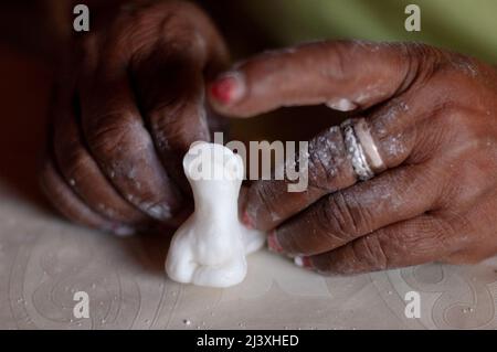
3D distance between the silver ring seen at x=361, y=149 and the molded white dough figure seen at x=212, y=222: 2 inches
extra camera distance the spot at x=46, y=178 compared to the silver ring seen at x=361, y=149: 2 inches
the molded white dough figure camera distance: 12 inches
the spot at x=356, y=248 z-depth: 12 inches
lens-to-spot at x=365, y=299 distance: 13 inches
